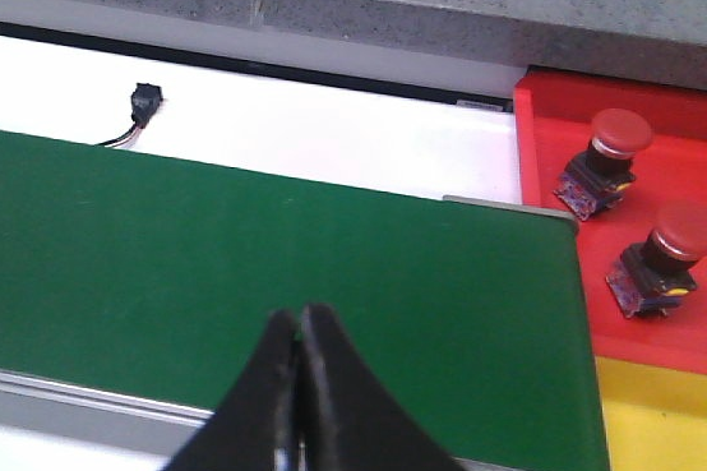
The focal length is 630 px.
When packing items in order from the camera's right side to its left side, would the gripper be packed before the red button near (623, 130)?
no
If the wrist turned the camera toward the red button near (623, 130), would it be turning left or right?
right
